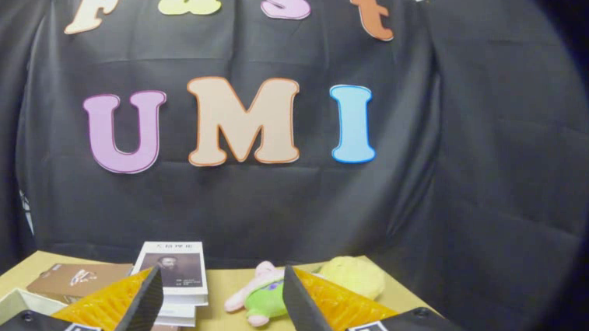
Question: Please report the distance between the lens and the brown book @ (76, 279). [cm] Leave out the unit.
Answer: 37.3

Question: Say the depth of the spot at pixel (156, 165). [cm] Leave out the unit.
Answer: 73.5

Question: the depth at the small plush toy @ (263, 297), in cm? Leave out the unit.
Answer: 44.7

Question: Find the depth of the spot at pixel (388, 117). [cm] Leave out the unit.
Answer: 94.8

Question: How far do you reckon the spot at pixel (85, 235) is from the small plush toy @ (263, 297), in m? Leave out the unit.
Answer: 0.727

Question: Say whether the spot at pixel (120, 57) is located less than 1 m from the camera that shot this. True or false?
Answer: True

